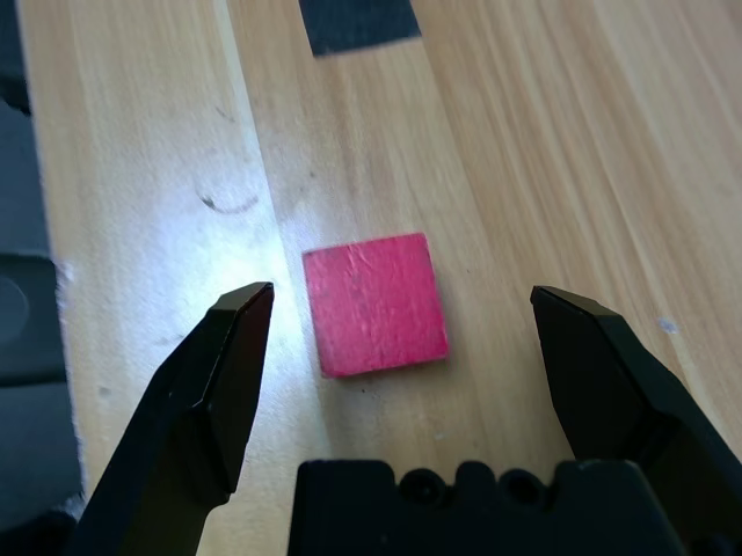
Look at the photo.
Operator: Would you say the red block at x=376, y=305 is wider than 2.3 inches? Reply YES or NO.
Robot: NO
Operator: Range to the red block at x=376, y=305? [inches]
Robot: 5.5 inches
